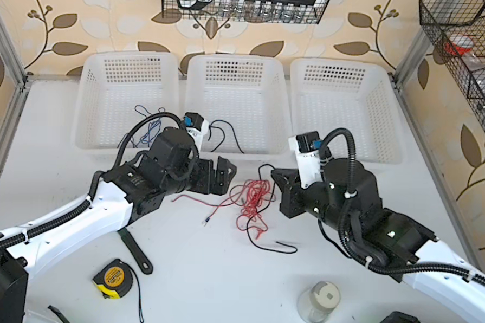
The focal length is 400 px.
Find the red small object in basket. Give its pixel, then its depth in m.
(463, 51), 0.822 m
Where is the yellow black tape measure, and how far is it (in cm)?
(116, 278), 81.9 cm
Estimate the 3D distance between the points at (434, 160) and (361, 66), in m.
0.32
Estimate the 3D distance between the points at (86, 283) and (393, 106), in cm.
85.3
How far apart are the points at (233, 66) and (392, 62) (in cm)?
49.8
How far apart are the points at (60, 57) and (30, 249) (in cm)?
82.6
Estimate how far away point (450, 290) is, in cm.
48.8
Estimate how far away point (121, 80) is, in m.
1.19
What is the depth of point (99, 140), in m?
1.08
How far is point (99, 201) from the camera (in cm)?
55.2
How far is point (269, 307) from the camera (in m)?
0.82
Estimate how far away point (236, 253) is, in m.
0.89
